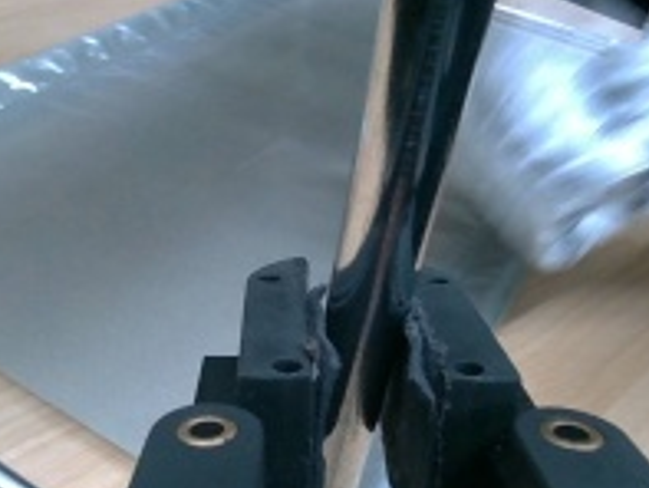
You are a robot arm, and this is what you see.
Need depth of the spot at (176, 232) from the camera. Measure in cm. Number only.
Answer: 28.3
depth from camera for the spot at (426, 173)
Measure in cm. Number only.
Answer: 8.0
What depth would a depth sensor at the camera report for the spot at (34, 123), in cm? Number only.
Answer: 33.0
